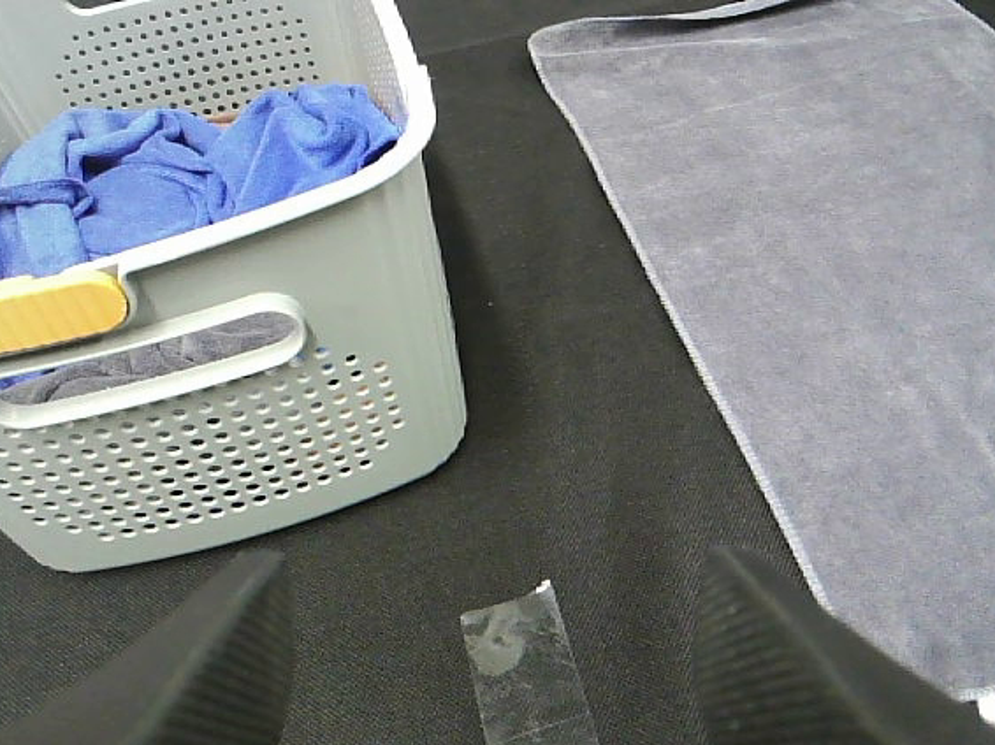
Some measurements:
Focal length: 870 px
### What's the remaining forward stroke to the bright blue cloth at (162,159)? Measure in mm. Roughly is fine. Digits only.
411

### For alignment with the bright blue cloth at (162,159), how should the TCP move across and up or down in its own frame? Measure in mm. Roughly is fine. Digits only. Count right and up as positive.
[-181, +15]

